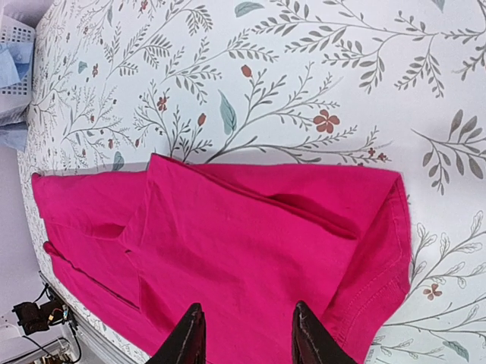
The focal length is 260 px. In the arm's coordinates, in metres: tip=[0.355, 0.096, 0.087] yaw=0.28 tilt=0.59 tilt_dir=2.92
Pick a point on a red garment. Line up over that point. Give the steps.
Red garment: pixel (244, 240)
Where the gripper would land: (298, 255)
Gap right in the image ≈ -0.037 m
Gap up in the image ≈ 0.001 m
Image right, in the arm's axes = (cos(yaw), sin(yaw)) = (cos(0.28), sin(0.28)) = (0.961, 0.276)
Image up, in the arm's axes = (-sin(yaw), cos(yaw)) = (-0.276, 0.961)
Move = gap right * image right + gap up * image up = -0.037 * (0.961, 0.276) + 0.001 * (-0.276, 0.961) = (-0.036, -0.009) m
Goal = tip + move = (0.355, 0.096) + (-0.036, -0.009) = (0.319, 0.087) m
Length of the move = sqrt((-0.036)^2 + (-0.009)^2) = 0.037 m
Lined up to begin with (within 0.02 m)? 0.037 >= 0.02, so no
